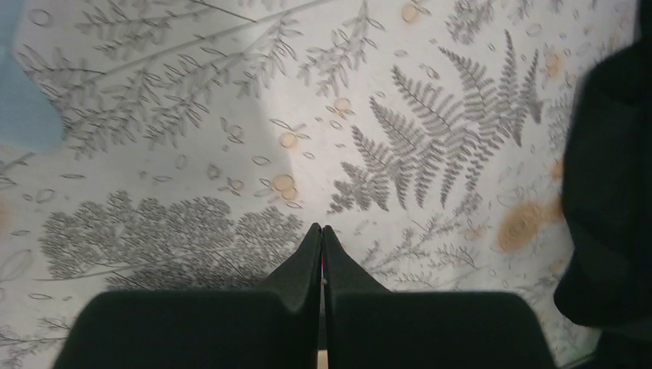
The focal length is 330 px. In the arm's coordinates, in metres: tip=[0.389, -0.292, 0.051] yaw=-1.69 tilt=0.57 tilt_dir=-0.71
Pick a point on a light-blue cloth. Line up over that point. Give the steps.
Light-blue cloth: pixel (30, 118)
Spot straight below the gripper: (298, 192)
Error right in the picture ~ -0.111 m
Error up in the picture ~ 0.049 m
Picture right, in the arm's axes = (cos(yaw), sin(yaw)) = (cos(-1.69), sin(-1.69)) = (-0.119, -0.993)
Picture up, in the arm's axes = (-sin(yaw), cos(yaw)) = (0.993, -0.119)
Move = error right * picture right + error up * picture up = -0.111 * (-0.119, -0.993) + 0.049 * (0.993, -0.119) = (0.062, 0.104) m
New position = tip + move = (0.389, -0.292) + (0.062, 0.104) = (0.451, -0.188) m
Length of the move = sqrt(0.062**2 + 0.104**2) = 0.121 m
Lined up before the move (within 0.02 m)? 0.121 >= 0.02, so no
